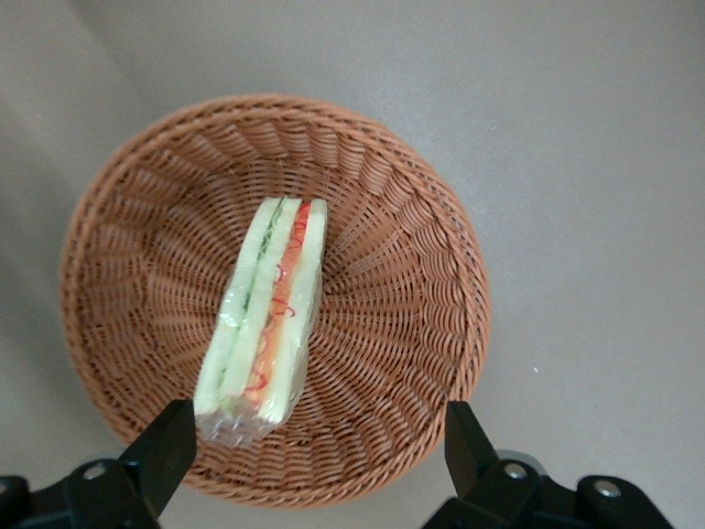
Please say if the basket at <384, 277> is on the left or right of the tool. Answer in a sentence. That's right.
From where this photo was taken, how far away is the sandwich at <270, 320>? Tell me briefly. Somewhere near 0.242 metres.
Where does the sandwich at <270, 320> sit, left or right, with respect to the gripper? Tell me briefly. From what I can see, left.
